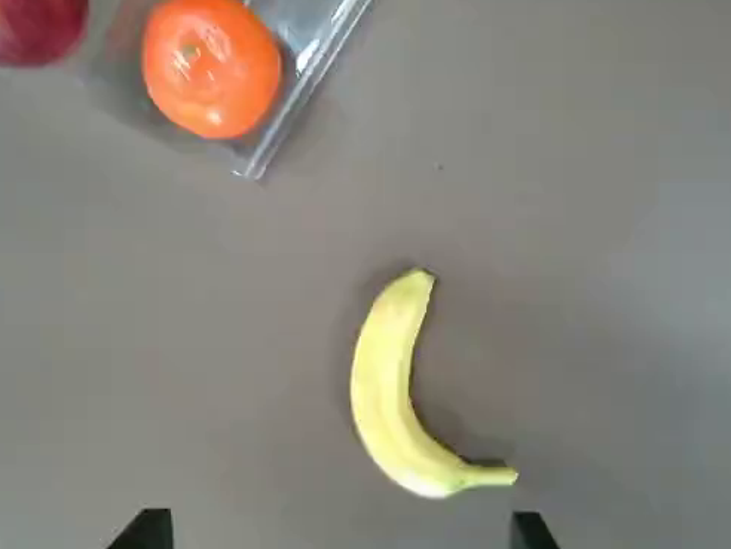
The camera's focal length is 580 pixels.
Input: Can you tell me the distance from the gripper's fingers to the fruit tray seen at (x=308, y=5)?
Output: That's about 32.9 centimetres.
Input: In this wrist-cam shot, is the banana on the left or the right side of the fingers?
Output: Right, as far as I can tell.
Input: Tell me whether the jaws would still fall short of the banana once pushed 30 centimetres along their axis. Yes or no?
Output: no
